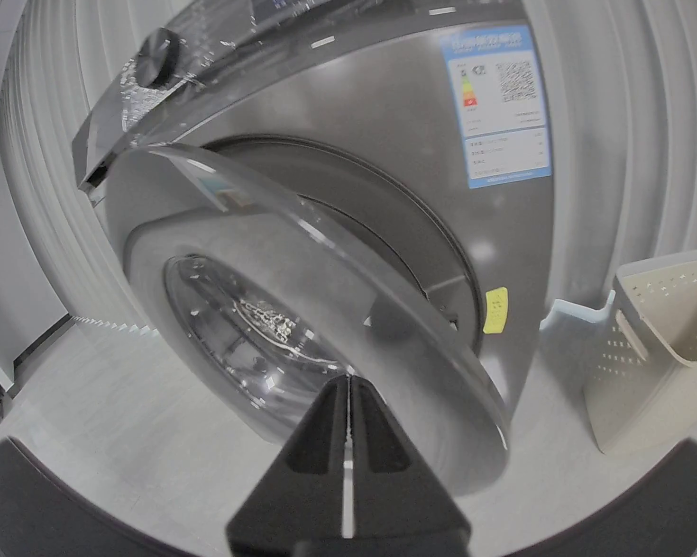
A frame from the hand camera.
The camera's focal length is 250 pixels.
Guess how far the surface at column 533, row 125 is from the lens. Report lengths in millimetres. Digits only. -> 125
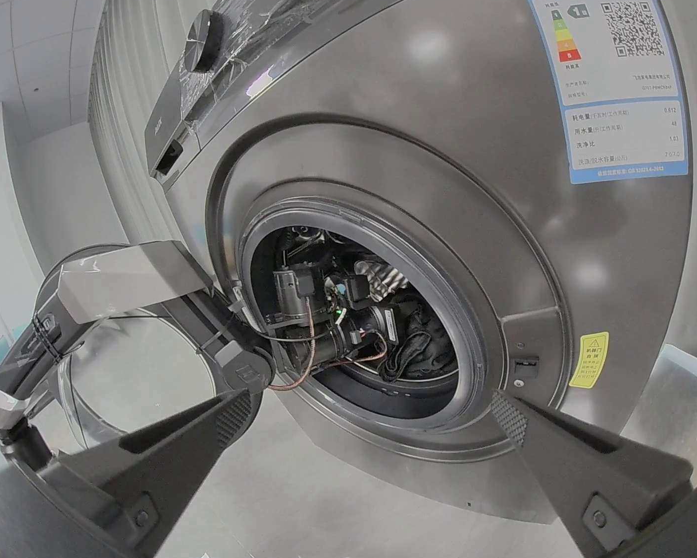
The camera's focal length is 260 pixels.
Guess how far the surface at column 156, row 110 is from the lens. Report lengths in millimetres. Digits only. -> 280
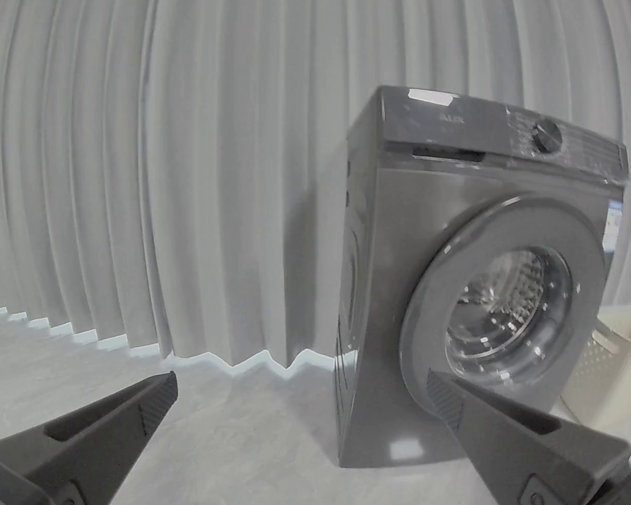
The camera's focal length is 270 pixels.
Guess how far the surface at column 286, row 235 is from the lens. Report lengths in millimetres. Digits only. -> 792
